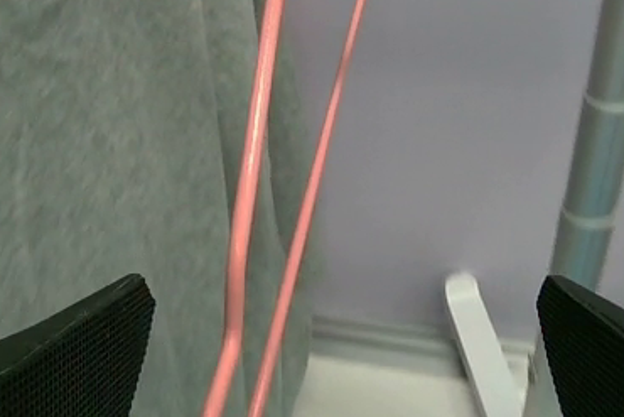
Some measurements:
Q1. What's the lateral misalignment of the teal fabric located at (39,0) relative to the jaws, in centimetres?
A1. left by 9.4 centimetres

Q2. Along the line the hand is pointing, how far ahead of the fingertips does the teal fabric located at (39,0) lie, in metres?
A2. approx. 0.094 metres

